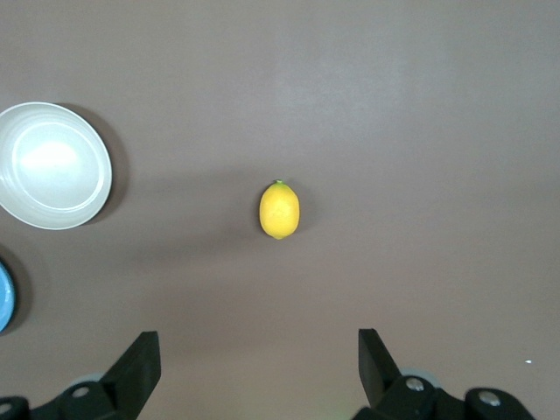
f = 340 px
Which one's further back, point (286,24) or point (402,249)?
Point (402,249)
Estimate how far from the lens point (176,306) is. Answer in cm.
Around 60.1 cm
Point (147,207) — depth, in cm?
Around 56.1 cm
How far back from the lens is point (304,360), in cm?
Around 63.0 cm
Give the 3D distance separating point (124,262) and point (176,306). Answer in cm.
Around 11.8 cm
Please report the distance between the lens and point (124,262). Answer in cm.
Around 58.1 cm
